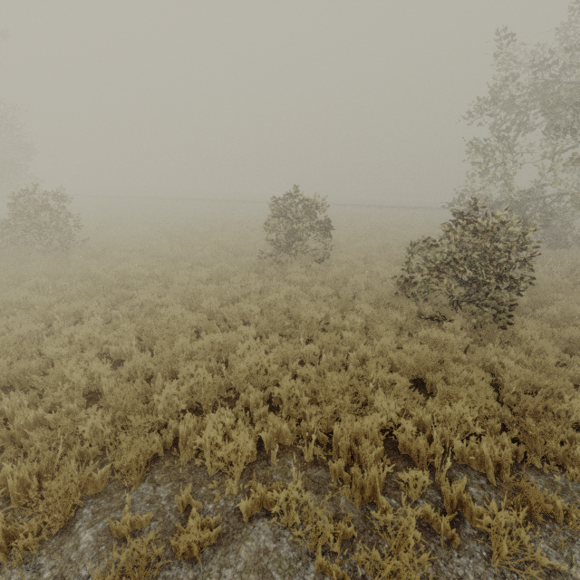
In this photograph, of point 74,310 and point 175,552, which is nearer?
point 175,552

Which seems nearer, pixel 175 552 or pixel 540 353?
pixel 175 552

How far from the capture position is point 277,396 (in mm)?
5105

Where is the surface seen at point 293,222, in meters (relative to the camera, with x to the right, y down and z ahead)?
(0.13, -2.68, 11.52)

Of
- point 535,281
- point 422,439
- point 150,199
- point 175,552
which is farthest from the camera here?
point 150,199

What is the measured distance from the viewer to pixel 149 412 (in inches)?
189

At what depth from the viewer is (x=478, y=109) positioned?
11.8 meters

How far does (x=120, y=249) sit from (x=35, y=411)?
9886 mm

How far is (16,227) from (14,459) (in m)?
12.5

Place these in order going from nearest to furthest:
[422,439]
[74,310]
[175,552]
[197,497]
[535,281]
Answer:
[175,552] → [197,497] → [422,439] → [74,310] → [535,281]

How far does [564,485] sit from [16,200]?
17.7 metres

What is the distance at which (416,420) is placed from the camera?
458cm

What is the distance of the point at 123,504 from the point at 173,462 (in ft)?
2.34

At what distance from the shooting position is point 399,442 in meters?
4.27

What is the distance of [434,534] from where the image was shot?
3160mm

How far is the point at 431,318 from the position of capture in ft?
24.9

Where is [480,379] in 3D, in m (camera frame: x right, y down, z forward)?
(3.60, 1.69, 5.48)

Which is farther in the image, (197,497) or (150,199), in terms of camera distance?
(150,199)

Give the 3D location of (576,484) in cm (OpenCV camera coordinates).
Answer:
(375, 254, 379)

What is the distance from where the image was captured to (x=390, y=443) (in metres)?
4.44

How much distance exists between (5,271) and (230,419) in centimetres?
1088

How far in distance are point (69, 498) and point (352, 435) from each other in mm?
3473
